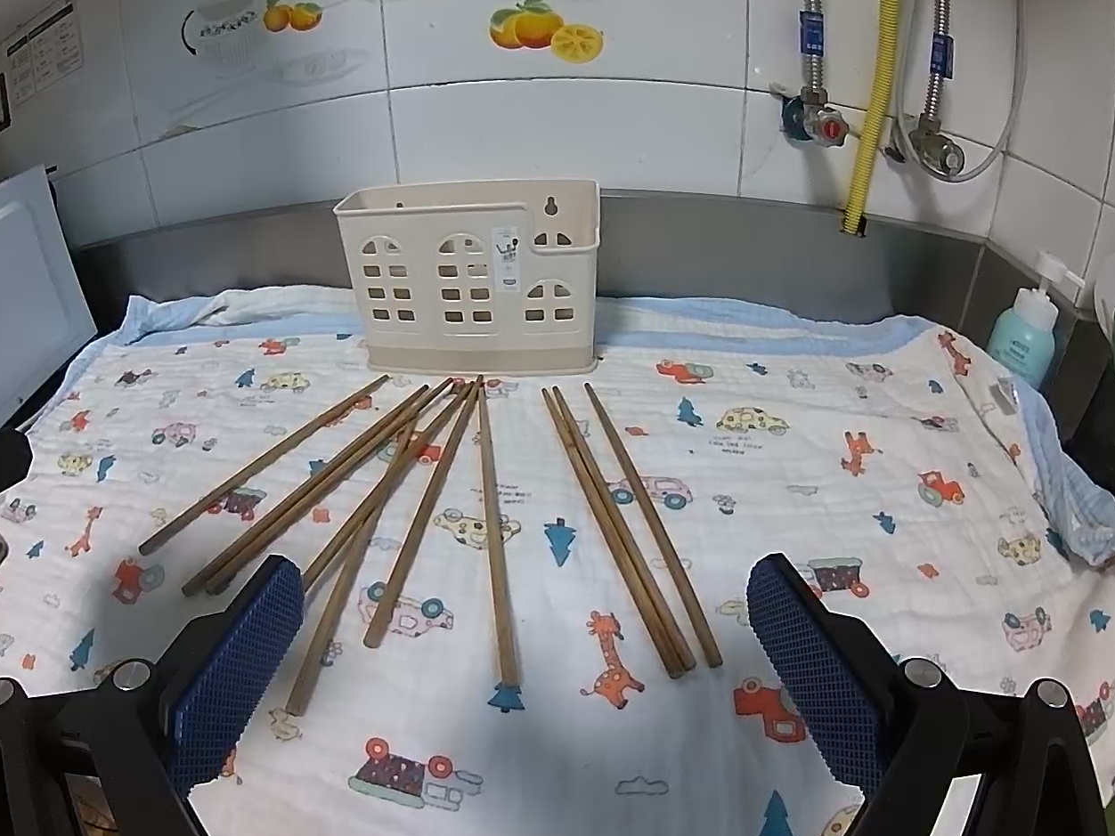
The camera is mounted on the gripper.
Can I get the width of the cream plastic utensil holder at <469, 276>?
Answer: To fit around the cream plastic utensil holder at <469, 276>, the fingers should spread 0.19 metres.
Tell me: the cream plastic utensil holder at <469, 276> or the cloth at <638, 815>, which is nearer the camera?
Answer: Between the cream plastic utensil holder at <469, 276> and the cloth at <638, 815>, the one more in the foreground is the cloth.
